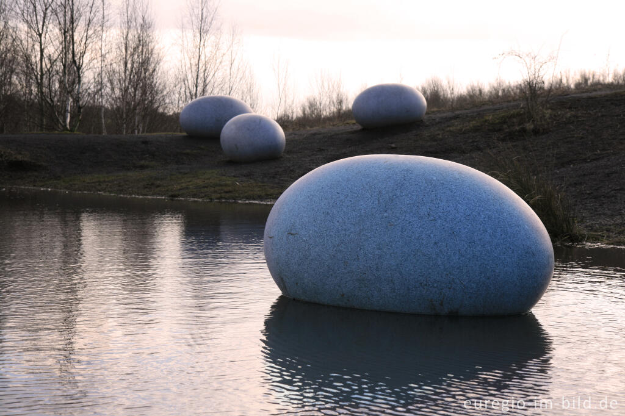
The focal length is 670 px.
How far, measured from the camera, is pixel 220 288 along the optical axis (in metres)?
6.12

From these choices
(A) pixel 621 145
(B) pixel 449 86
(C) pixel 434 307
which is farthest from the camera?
(B) pixel 449 86

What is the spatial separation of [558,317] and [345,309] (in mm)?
1698

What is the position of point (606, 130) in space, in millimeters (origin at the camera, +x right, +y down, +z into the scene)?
(7502, -1971, 16984)

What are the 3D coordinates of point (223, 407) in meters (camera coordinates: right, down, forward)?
(-0.45, 1.01, 3.36)

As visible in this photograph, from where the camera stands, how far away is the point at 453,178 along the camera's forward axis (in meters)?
5.52

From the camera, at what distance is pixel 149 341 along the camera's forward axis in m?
4.45

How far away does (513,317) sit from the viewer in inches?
210

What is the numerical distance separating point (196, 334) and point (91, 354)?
74 cm

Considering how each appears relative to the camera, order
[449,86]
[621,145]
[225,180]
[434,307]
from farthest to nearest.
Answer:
[449,86] → [225,180] → [621,145] → [434,307]

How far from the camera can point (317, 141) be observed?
24391mm

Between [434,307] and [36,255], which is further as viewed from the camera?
[36,255]

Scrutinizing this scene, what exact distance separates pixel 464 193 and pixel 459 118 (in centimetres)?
1819

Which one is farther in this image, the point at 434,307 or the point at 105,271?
the point at 105,271

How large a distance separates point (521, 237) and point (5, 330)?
390 cm

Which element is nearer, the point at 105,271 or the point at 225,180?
the point at 105,271

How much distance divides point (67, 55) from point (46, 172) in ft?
35.4

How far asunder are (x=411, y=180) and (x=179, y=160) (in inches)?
759

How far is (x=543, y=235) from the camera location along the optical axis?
543cm

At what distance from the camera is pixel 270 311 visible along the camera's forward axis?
5379 millimetres

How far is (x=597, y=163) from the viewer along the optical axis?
46.4ft

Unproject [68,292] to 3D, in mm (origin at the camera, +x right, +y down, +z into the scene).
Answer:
(-2179, 753, 5930)

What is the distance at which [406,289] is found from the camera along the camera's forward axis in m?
5.12
